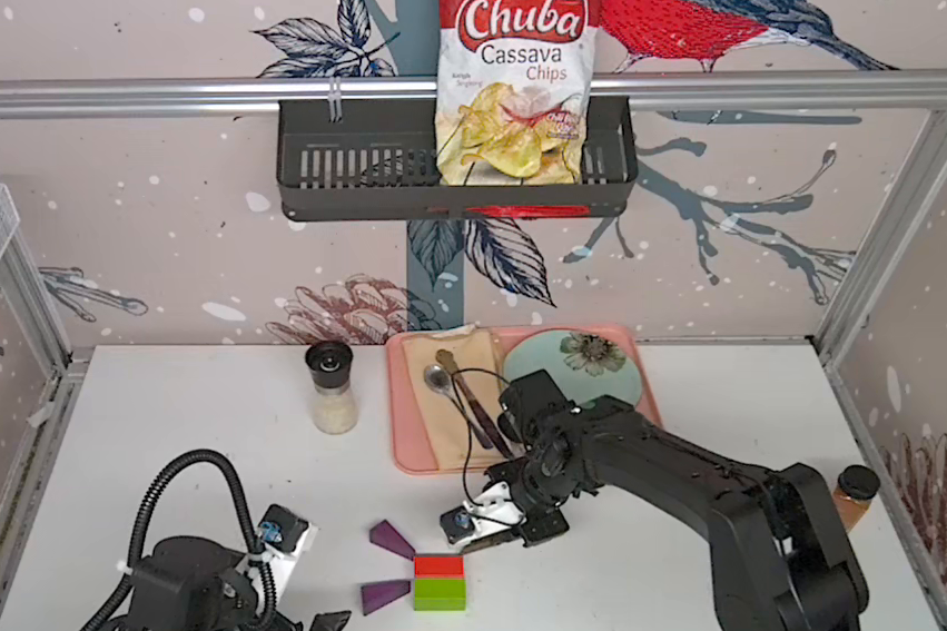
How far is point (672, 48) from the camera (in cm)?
94.0
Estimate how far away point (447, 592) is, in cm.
96.0
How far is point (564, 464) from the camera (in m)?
0.789
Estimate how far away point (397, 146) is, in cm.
95.6
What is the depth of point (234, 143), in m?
1.016
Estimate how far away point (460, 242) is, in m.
1.143
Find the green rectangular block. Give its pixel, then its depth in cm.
(431, 594), 96.0 cm
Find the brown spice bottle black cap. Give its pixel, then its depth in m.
(855, 482), 0.954 m
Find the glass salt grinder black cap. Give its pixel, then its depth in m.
(328, 361), 1.057 m
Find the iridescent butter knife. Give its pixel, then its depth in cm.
(445, 356), 120.9 cm
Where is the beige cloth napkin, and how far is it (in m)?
(453, 441), 1.107 m
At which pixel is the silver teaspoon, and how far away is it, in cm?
(436, 378), 116.1 cm
